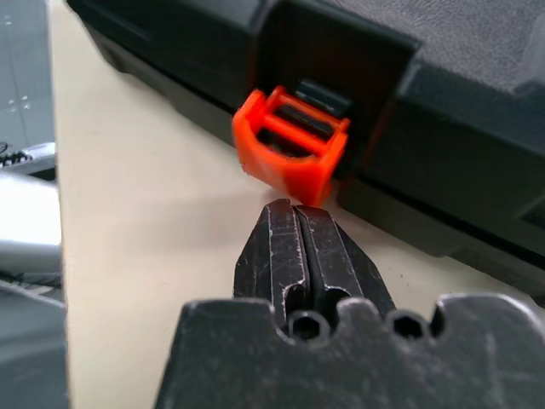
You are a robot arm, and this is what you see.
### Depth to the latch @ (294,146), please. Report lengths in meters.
It's roughly 0.090 meters from the lens.

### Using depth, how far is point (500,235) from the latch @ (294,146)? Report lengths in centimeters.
Estimated: 5.6 centimeters.

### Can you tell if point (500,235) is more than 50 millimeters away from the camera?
Yes.

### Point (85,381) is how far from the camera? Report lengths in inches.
About 3.8 inches.

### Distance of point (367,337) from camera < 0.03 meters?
No.

